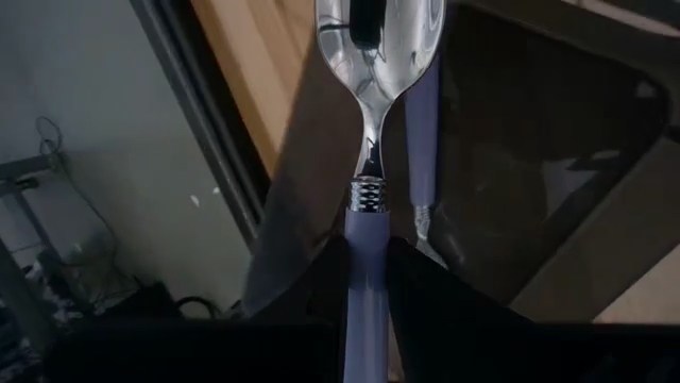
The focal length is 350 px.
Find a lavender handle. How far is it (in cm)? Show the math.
Location: (423, 94)
Opposite edges: (407, 131), (437, 132)
Size in pixels = √((437 − 407)² + (132 − 131)²) = 30 px
Physical size ≈ 1.6 cm
Depth = focal length × physical size / size in pixels = 350 × 1.6 / 30 = 18.7 cm
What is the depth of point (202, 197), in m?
1.557
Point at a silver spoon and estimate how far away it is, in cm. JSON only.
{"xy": [378, 35], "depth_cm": 9.1}
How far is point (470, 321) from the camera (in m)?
0.057
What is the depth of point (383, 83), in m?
0.096
